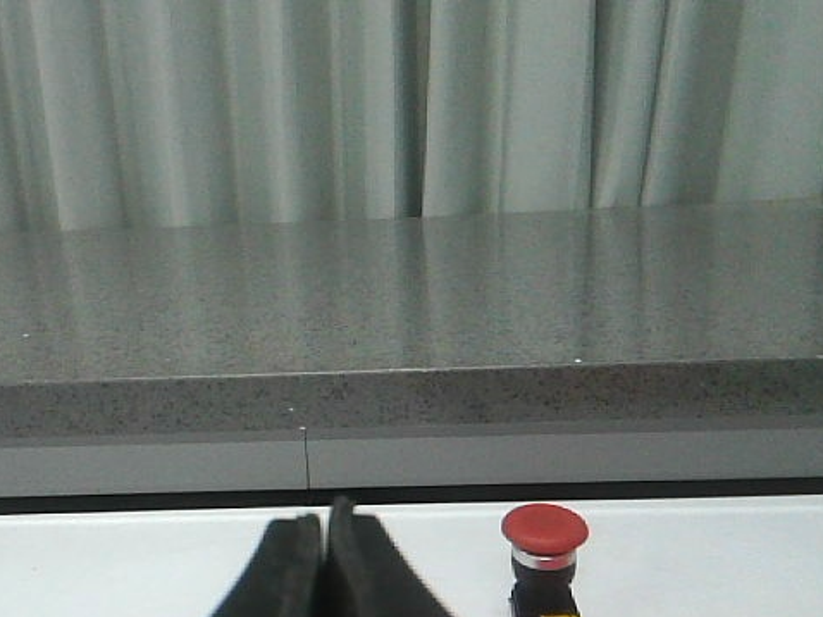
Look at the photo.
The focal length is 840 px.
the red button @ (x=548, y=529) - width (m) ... 0.04
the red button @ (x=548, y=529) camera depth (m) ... 0.39
